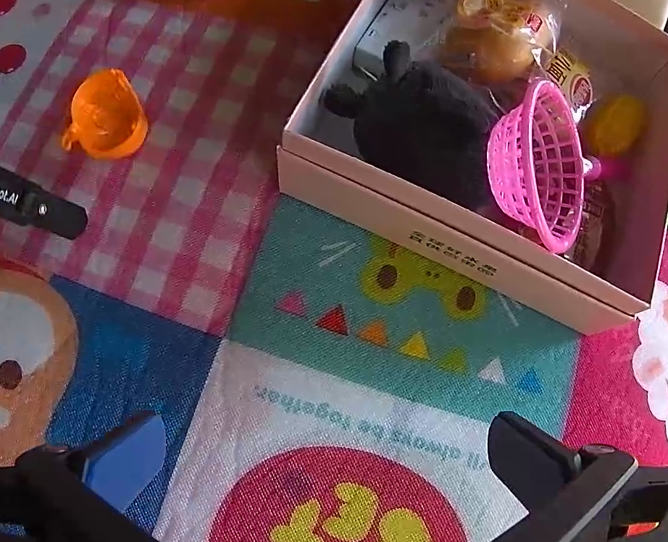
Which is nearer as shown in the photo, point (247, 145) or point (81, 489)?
point (81, 489)

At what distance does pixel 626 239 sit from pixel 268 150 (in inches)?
9.15

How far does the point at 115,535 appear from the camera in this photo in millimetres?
61

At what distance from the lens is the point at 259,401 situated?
10.74 inches

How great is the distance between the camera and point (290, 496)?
0.861 ft

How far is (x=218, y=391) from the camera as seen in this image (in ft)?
0.89

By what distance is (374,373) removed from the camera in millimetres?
288

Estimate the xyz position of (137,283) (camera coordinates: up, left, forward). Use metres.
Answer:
(-0.006, 0.106, 0.274)

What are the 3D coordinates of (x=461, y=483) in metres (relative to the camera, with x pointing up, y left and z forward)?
(-0.119, -0.073, 0.280)

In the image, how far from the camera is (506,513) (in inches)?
11.07

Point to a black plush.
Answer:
[418, 120]

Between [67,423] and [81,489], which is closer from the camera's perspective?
[81,489]

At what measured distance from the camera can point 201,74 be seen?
310 mm

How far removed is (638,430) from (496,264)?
6.30 inches

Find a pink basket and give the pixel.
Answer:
[537,163]

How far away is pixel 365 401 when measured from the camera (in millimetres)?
283

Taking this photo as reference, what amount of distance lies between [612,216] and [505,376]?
134 millimetres

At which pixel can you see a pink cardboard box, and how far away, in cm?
(461,251), 28.1 cm

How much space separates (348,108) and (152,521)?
257mm
